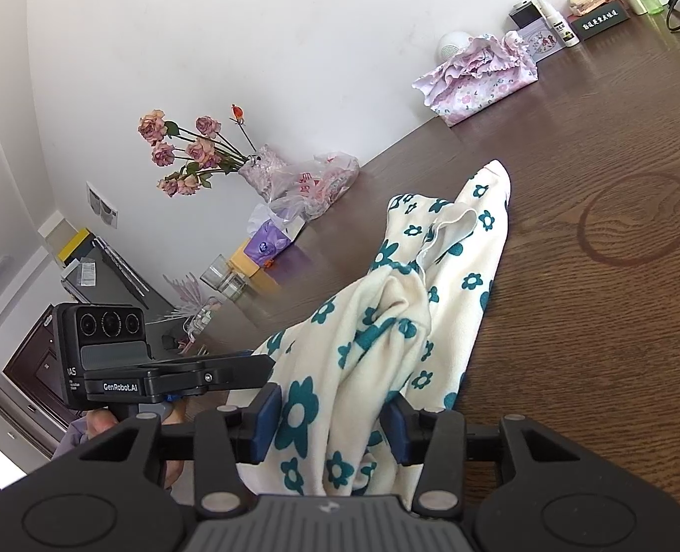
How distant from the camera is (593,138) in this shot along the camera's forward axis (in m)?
0.232

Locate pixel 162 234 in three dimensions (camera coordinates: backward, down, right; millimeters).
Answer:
(-2083, -270, -1079)

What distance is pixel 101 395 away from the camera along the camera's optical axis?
7.58 inches

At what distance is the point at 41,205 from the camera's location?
8.756 feet

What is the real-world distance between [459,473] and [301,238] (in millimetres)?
794

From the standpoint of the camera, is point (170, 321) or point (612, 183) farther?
point (170, 321)

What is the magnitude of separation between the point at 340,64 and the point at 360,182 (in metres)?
0.309

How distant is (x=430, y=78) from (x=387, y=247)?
1.343ft

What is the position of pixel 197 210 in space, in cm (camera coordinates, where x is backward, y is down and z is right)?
(-166.9, -32.0, -67.7)

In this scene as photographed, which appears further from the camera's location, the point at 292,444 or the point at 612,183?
the point at 612,183

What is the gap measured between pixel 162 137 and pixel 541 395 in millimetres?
1062

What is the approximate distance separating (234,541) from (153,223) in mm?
2296

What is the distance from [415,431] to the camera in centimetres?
9.3

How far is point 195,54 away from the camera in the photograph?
935 millimetres

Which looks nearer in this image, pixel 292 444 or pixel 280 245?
pixel 292 444

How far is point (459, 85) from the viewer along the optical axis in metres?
0.519

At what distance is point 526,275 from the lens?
0.646ft

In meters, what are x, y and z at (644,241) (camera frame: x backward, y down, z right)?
(-0.138, -0.021, 0.151)

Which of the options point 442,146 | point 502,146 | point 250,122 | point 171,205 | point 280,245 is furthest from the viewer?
point 171,205

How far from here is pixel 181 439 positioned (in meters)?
0.079

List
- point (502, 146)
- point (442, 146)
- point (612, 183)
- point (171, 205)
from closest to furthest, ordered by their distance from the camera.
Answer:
point (612, 183), point (502, 146), point (442, 146), point (171, 205)

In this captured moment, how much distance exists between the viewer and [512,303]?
189 millimetres

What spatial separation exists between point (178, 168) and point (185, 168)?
18.21 inches
